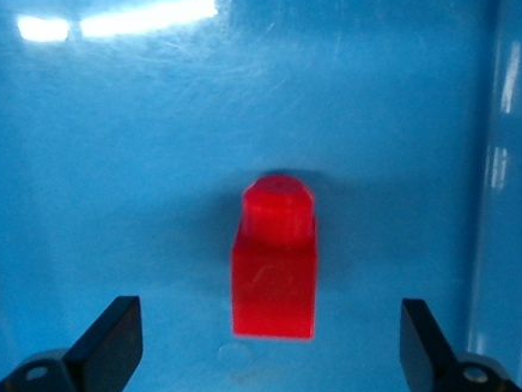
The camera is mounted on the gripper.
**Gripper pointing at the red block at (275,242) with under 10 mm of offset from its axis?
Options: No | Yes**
No

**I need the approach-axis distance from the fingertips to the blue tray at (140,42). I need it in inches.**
0.6 in

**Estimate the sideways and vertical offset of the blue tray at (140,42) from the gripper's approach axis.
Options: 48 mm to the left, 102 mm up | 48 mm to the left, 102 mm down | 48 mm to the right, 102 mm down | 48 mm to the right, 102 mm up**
48 mm to the left, 102 mm up

